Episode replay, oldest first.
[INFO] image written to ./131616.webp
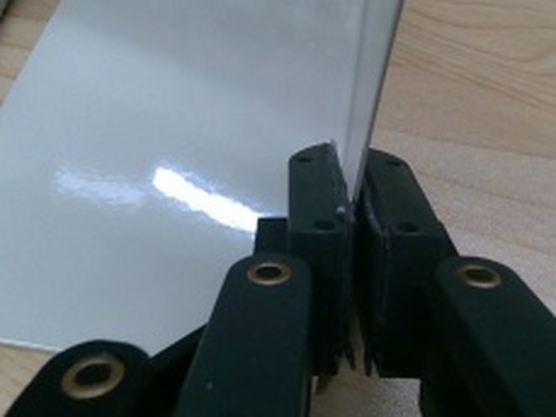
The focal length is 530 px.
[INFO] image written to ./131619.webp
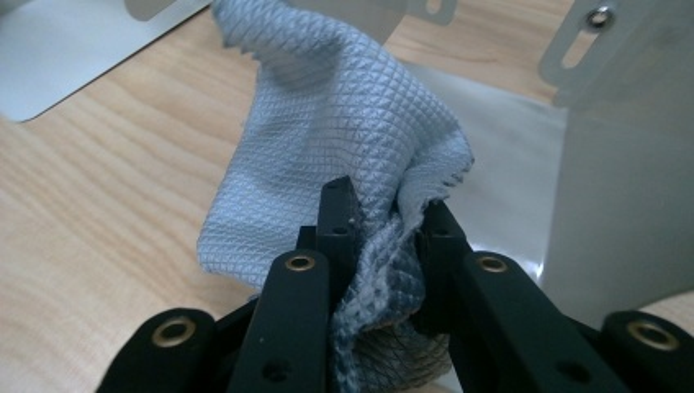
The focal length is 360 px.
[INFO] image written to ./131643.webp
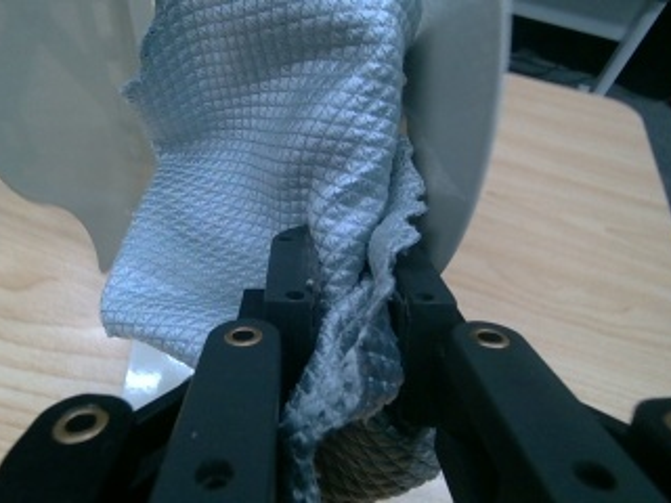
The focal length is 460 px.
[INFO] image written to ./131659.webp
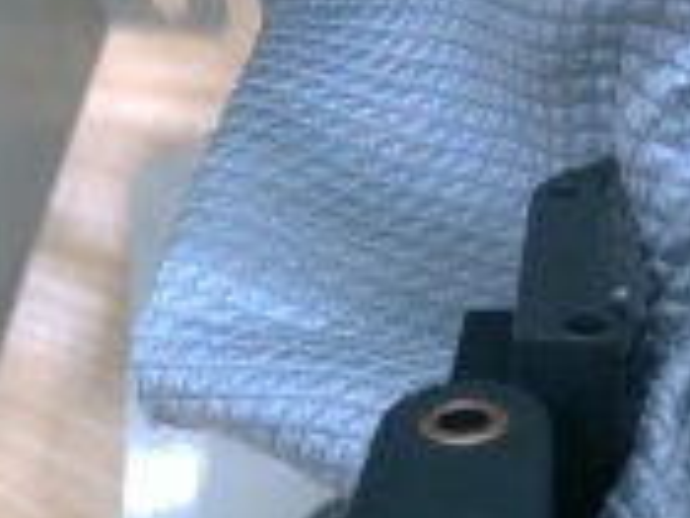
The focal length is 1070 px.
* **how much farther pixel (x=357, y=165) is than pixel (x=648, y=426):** 5.9 cm
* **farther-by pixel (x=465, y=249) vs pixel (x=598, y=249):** 4.2 cm
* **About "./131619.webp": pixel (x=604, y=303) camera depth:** 12.8 cm
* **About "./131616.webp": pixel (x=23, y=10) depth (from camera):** 15.0 cm
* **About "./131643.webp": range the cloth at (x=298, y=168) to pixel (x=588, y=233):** 25.0 cm
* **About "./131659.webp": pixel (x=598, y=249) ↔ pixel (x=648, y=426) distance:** 1.6 cm
